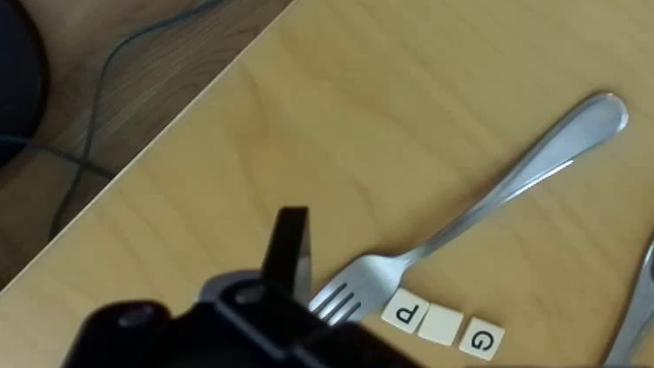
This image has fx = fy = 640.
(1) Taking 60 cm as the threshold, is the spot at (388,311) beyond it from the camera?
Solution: nope
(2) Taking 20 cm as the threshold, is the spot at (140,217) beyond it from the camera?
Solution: yep
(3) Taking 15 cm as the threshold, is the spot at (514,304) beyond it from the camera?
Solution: yep
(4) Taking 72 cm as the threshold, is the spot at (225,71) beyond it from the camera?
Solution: nope
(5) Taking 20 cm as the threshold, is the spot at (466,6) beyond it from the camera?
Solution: yep
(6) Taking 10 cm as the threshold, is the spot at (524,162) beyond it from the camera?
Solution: yep
